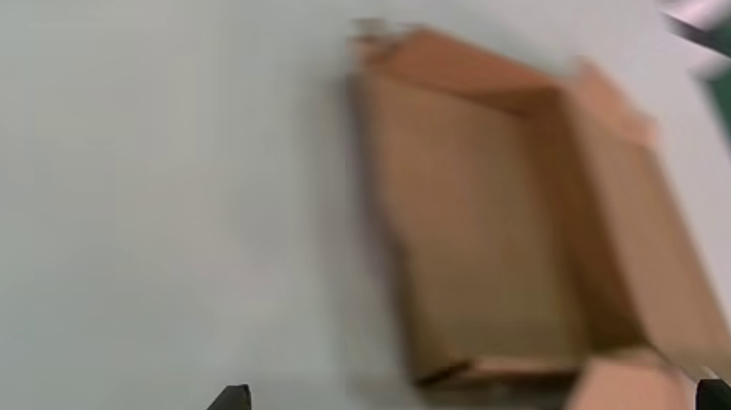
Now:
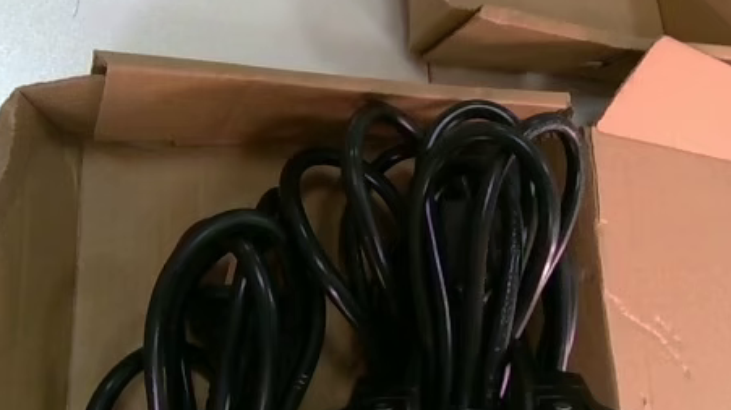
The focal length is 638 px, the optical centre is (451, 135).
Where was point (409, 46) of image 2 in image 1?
[415, 378]
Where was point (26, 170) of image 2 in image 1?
out of view
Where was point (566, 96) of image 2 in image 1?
out of view
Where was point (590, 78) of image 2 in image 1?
[539, 382]
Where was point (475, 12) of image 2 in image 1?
[470, 362]
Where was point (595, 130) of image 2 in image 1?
out of view
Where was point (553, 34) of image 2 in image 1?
[521, 369]
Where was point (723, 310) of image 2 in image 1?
out of view
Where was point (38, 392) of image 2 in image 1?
out of view
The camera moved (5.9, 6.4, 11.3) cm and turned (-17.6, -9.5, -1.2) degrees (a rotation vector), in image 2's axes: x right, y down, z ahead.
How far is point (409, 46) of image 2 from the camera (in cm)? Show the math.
Same point in image 1: (415, 378)
Lens distortion: small
With the camera's turn undone = (415, 378) rotated by (17.6, 9.5, 1.2) degrees = (518, 172)
Shift in y = 172 - 46 = 126 px
Pixels from centre = 172 - 135 = 37 px
Depth = (focal length * move down - pixels from centre * move ahead) / shift = (638 * 6.4 - 37 * 11.3) / 126 = (4083.2 - 418.1) / 126 = 3665.1 / 126 = 29.1 cm
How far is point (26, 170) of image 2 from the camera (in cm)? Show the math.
Same point in image 1: out of view, so can't triangulate
Depth by eye ≈ 18.2 cm
